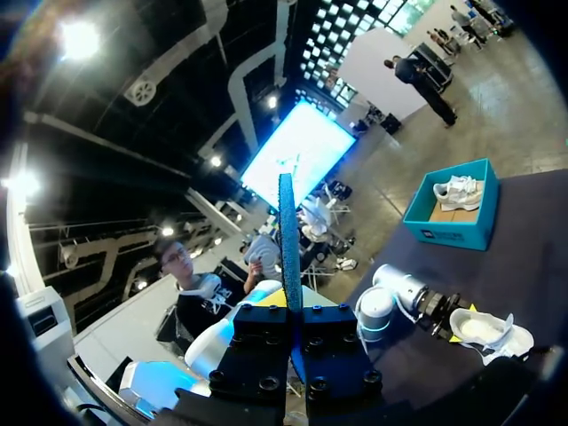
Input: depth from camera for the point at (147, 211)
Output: The depth of the point at (147, 211) is 436.6 cm.
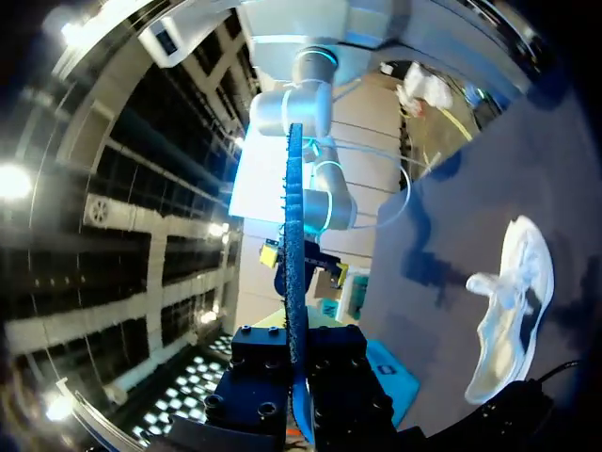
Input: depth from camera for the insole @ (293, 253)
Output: The depth of the insole @ (293, 253) is 7.6 cm.
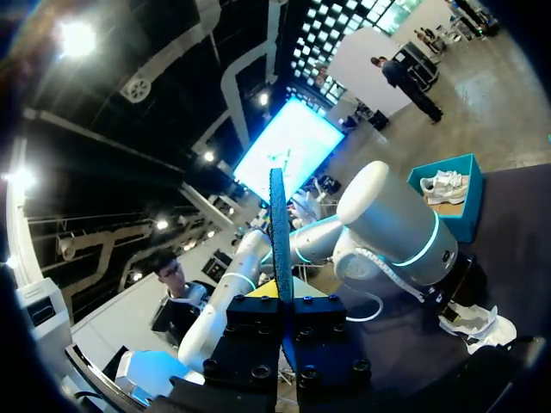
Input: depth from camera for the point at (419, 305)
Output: The depth of the point at (419, 305) is 42.4 cm.
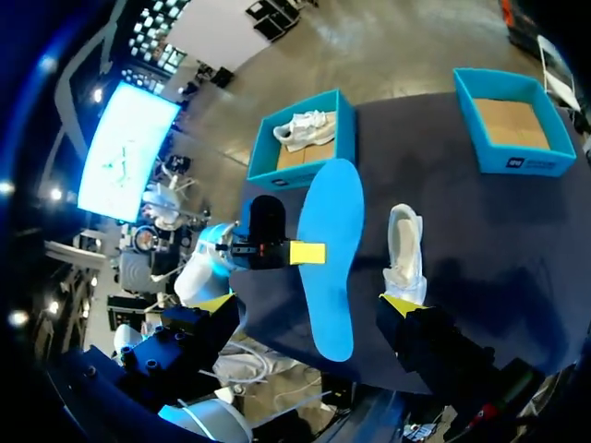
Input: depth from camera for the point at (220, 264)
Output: The depth of the point at (220, 264) is 36.1 cm.
